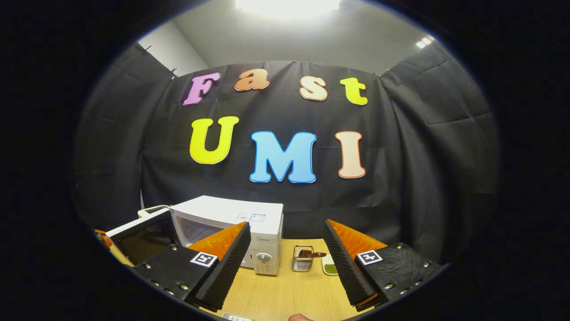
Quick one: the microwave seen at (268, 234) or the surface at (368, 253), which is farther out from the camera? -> microwave seen at (268, 234)
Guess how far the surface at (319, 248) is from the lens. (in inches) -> 21.8
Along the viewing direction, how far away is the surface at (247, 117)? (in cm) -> 75.5
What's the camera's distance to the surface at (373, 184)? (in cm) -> 69.3
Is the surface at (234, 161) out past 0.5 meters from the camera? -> Yes
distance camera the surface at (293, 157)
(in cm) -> 73.6
